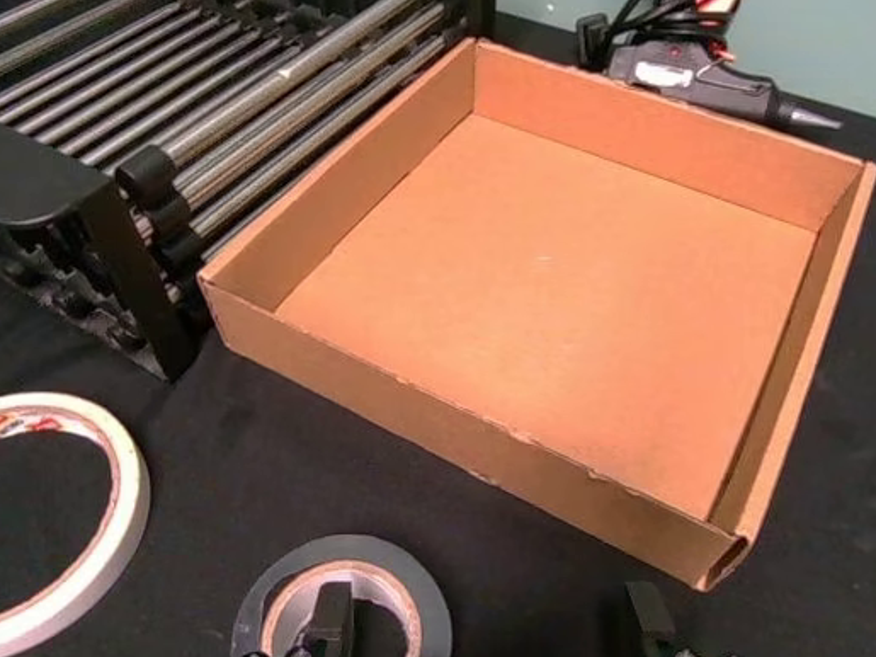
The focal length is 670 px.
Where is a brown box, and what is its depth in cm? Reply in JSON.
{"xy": [568, 276], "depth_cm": 29.2}
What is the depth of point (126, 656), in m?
0.20
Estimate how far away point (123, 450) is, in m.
0.23
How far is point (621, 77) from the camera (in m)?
0.35
